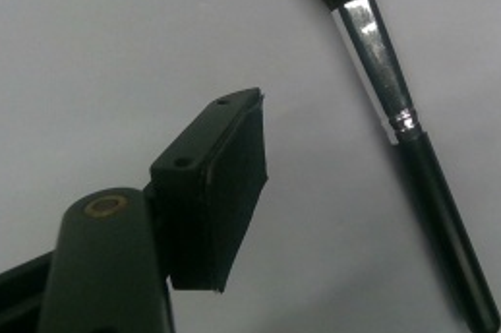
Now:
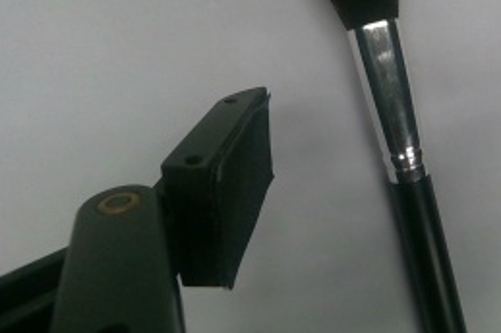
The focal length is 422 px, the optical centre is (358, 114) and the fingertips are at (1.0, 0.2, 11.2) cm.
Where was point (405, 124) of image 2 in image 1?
[397, 87]
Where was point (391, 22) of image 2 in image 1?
out of view
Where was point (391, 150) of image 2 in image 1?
[388, 113]
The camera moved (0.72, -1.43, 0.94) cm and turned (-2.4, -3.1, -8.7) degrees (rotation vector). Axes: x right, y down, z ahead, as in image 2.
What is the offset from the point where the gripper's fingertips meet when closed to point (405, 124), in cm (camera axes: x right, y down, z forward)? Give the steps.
In image 1: (397, 87)
Lens distortion: small
Without the rotation = (397, 87) rotated by (2.4, 3.1, 8.7) degrees = (425, 77)
Shift in y = 77 - 124 = -47 px
Pixels from centre = 77 - 114 = -37 px
Depth = (focal length * move down - pixels from centre * move ahead) / shift = (422 * (-1.43) - (-37) * 0.94) / (-47) = (-603.46 - (-34.78)) / (-47) = -568.68 / (-47) = 12.1 cm
Right of the camera = (x - centre x) * depth / focal length = (405 - 358) * 12.1 / 422 = 1.3 cm
Down from the camera = (y - centre y) * depth / focal length = (124 - 114) * 12.1 / 422 = 0.3 cm
From the fingertips = (right, down, depth) - fingertips = (1.3, 0.3, 12.1) - (1.0, 0.2, 11.2) = (0.3, 0.1, 0.9) cm
Would the fingertips close on that exact spot? maybe
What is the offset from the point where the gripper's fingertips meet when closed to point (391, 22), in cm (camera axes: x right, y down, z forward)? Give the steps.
In image 1: out of view, so can't triangulate
Estimated depth ~ 11.8 cm
Right of the camera = (x - centre x) * depth / focal length = (391 - 358) * 11.8 / 422 = 0.9 cm
Down from the camera = (y - centre y) * depth / focal length = (22 - 114) * 11.8 / 422 = -2.6 cm
From the fingertips = (right, down, depth) - fingertips = (0.9, -2.6, 11.8) - (1.0, 0.2, 11.2) = (-0.1, -2.8, 0.6) cm
Would the fingertips close on that exact spot? no
